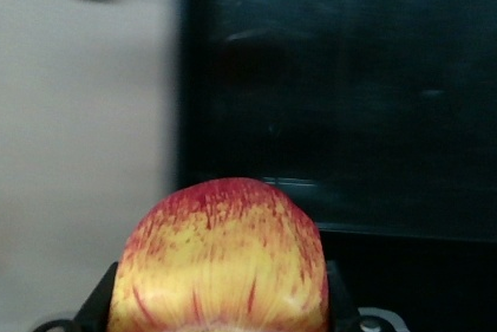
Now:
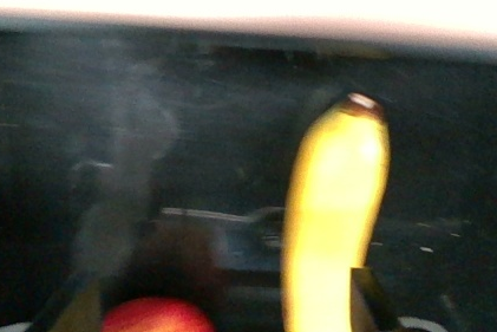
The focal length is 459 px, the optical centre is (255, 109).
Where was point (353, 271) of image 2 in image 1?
on the gripper
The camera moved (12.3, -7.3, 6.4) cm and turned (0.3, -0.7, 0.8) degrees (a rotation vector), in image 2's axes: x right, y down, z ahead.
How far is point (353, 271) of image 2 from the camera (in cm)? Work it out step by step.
In image 1: it moves with the camera, so can't triangulate
Depth ≈ 14.7 cm
